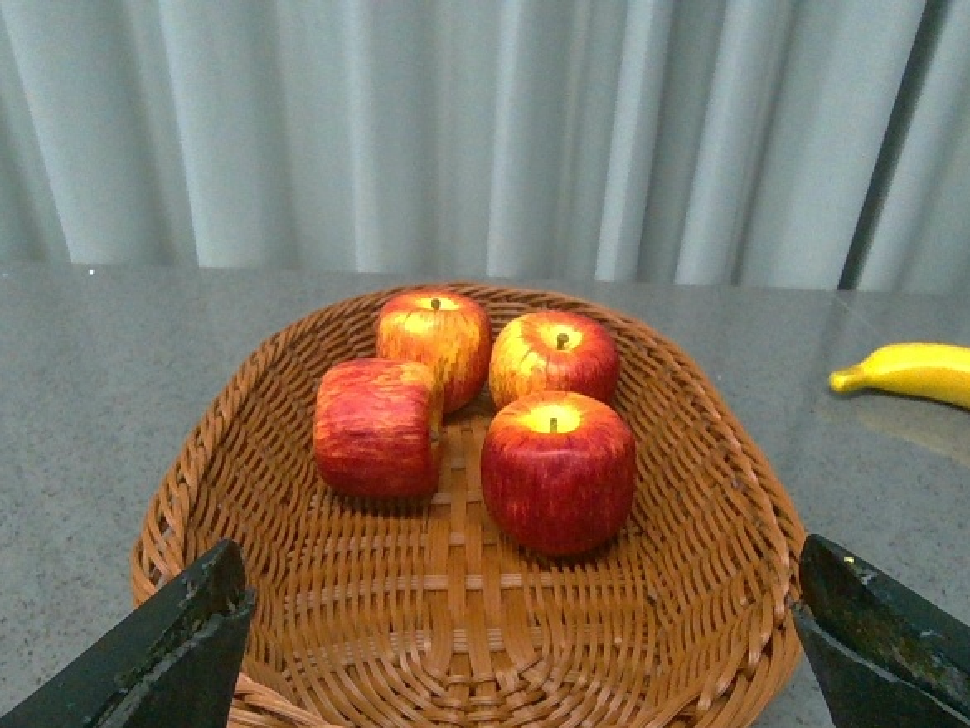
### Estimate the left/right move needed to align the gripper with the apple at column 559, row 473. I need it in centimetres. Answer in JSON. Positive means right.
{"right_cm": 3.4}

### Should the TCP slide left or right to align with the wicker basket at column 426, row 659? Answer in JSON.
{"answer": "left"}

### Give the up/down error between the gripper's forward axis and the wicker basket at column 426, row 659, measured in the wrist camera view. I need it in centimetres. Answer in JSON. Use signs: + is up.
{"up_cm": -13.9}

### Given the gripper's current pointing direction, how far ahead of the fingertips is the wicker basket at column 426, row 659? I need it in centimetres. Answer in JSON.
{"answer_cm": 9.2}

### For this image, determine the depth of the apple at column 559, row 473. I need it in centimetres. Answer in JSON.
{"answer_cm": 26.0}

